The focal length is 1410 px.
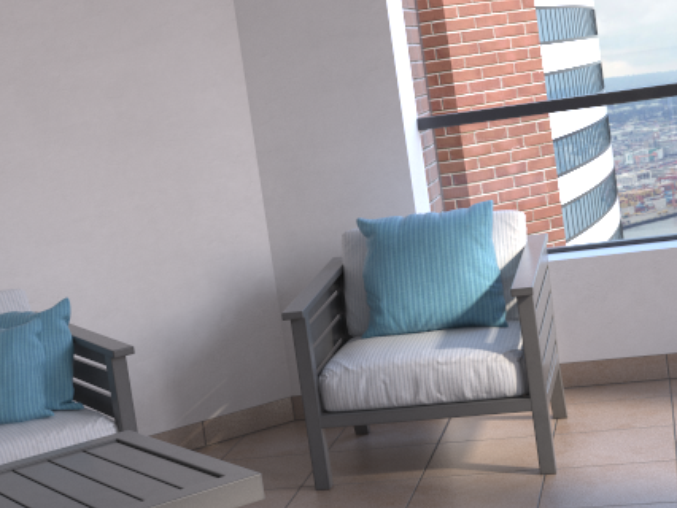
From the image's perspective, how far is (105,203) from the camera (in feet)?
16.8

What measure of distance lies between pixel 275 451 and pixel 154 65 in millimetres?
1490

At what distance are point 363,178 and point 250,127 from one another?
0.48m

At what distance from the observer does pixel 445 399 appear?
446 centimetres

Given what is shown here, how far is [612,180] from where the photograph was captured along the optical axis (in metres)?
5.52

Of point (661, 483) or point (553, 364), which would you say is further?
point (553, 364)

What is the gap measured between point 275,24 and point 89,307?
1.28 metres

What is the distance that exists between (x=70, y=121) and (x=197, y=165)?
1.76 ft

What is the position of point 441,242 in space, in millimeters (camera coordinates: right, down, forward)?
(346, -42, 4784)

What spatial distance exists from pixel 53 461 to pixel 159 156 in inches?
75.9

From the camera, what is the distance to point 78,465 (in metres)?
3.43

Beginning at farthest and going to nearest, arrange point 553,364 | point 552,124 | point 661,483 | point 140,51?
point 552,124
point 140,51
point 553,364
point 661,483

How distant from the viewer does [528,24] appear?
820 cm

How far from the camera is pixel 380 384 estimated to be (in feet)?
14.7

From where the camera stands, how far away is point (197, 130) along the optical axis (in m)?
5.30

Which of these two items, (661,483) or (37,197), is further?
(37,197)

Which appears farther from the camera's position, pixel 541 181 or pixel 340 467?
pixel 541 181

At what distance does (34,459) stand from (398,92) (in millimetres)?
2312

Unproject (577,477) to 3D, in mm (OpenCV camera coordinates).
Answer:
(728, 679, 4353)

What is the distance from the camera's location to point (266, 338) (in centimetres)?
549

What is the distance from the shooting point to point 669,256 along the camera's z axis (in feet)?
17.5

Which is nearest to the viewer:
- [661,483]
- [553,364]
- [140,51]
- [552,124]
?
[661,483]

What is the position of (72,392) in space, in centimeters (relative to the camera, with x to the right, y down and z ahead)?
(-83, 43, 441)
